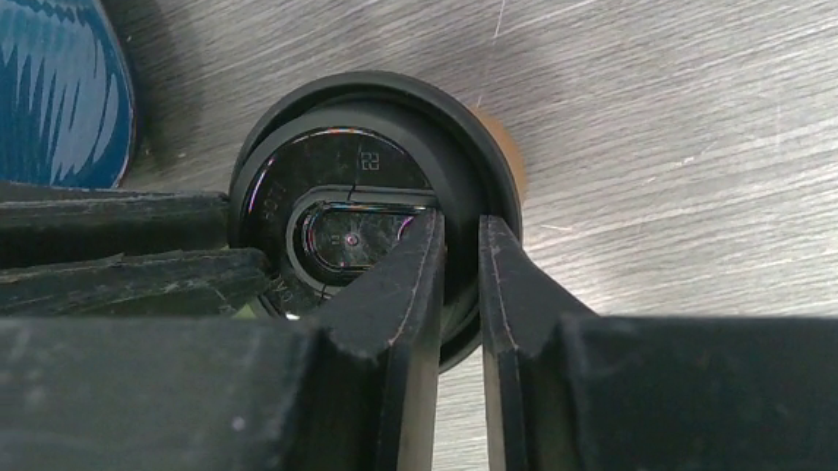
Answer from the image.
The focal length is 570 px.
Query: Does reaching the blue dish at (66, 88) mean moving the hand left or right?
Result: left
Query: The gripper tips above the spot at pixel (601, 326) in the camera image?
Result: yes
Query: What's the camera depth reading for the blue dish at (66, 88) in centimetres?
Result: 28
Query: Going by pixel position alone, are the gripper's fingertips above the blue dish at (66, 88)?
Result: no
